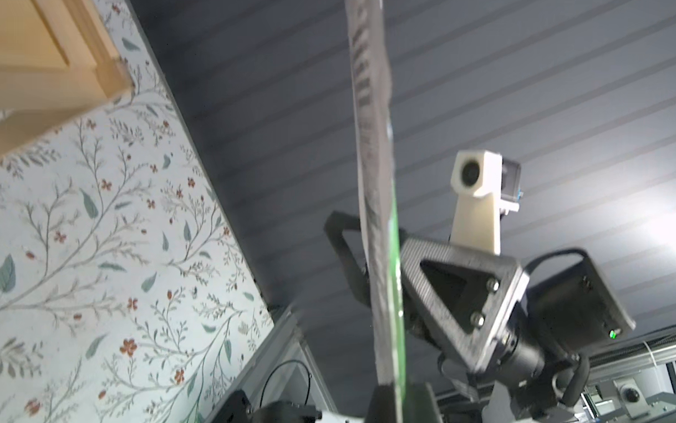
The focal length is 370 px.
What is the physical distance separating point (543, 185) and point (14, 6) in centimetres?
63.8

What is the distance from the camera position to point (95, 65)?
249 mm

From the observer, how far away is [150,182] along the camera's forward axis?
0.562 meters

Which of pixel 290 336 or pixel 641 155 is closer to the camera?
pixel 641 155

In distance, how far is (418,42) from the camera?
0.586 m

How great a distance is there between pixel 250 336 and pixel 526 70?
601 mm

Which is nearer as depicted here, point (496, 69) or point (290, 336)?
point (496, 69)

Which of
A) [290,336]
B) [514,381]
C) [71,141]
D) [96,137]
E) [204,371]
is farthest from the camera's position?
[290,336]

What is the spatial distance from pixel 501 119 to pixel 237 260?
19.54 inches

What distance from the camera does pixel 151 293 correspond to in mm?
509

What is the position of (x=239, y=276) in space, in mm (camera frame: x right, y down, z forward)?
(-158, 100, 664)

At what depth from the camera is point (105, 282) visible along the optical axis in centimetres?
46.4

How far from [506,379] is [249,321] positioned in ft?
1.486

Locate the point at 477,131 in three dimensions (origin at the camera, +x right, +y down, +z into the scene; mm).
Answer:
(237, -127, 595)

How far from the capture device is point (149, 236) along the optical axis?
0.532 meters

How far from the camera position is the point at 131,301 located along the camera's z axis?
0.484 metres

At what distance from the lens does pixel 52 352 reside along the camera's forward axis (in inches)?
15.70

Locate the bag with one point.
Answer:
(372,90)
